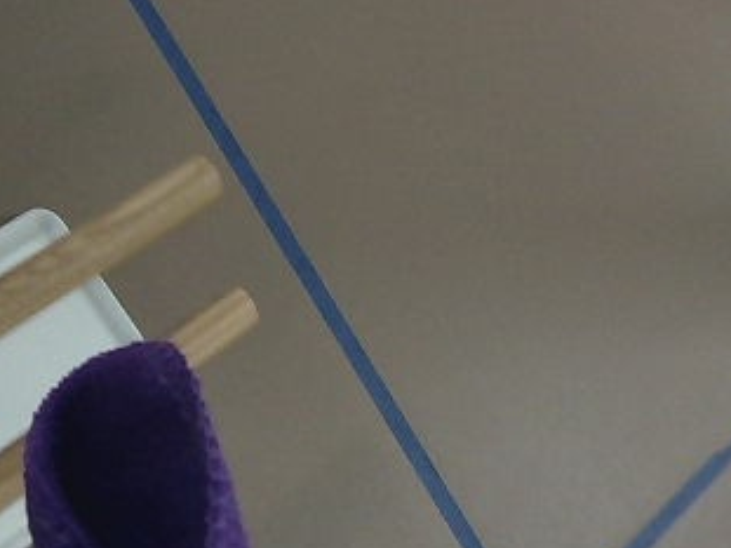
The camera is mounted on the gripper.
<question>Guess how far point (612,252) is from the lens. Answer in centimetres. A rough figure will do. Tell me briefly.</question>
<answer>Around 61 centimeters.</answer>
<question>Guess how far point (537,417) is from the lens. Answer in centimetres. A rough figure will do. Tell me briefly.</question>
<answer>Roughly 56 centimeters from the viewpoint.</answer>
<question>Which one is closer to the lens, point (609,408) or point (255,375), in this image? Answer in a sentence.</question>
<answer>The closer one is point (255,375).</answer>
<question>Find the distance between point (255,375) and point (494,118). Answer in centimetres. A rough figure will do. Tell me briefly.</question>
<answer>Roughly 21 centimeters in a straight line.</answer>
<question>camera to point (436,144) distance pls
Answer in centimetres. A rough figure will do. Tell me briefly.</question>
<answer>Approximately 57 centimeters.</answer>
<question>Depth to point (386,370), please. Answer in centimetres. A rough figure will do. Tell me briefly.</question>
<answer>52 centimeters.</answer>
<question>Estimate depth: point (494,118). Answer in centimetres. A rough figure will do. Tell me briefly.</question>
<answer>Estimated at 60 centimeters.</answer>
